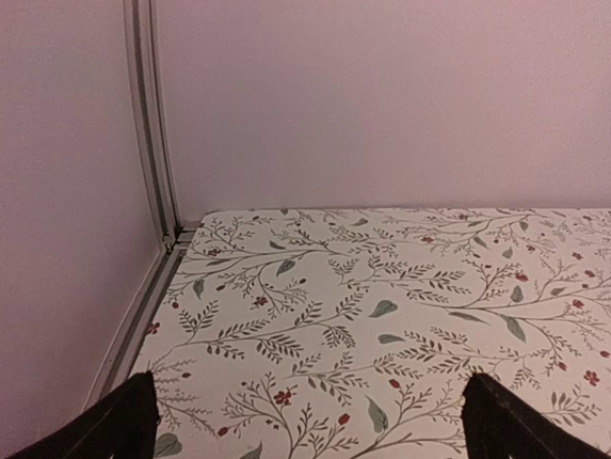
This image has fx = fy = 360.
At what distance from the camera does the spot at pixel (60,165) appear?
Answer:
26.2 cm or so.
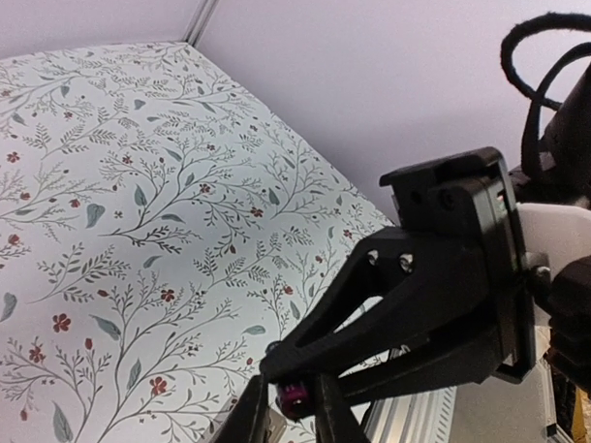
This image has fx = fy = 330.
At what distance from the camera does the spot at pixel (308,358) appear?
Answer:
9.7 cm or so.
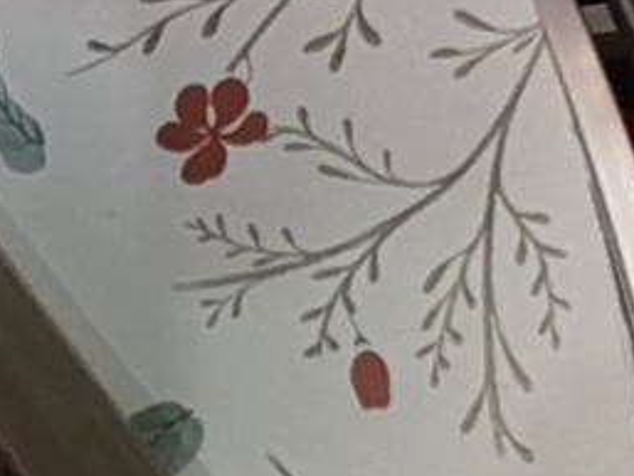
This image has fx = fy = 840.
At what distance from the camera does the spot at pixel (215,321) appear?
Answer:
12.2 cm or so.
